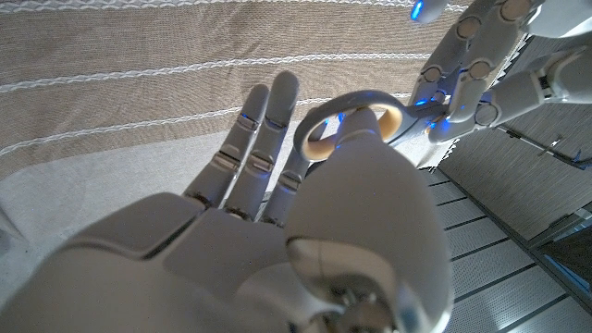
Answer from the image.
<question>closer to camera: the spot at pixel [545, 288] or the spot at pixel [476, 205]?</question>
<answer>The spot at pixel [545, 288].</answer>
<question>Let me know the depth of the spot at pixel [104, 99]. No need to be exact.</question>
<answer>17 in.</answer>
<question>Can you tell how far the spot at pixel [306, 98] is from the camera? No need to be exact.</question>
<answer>23 in.</answer>
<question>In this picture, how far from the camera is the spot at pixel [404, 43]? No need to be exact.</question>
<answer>22 in.</answer>
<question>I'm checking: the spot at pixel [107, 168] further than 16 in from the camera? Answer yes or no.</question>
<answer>Yes.</answer>
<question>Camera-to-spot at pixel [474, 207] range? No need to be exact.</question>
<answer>71 in.</answer>
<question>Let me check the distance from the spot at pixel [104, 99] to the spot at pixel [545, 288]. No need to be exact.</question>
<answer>91 in.</answer>
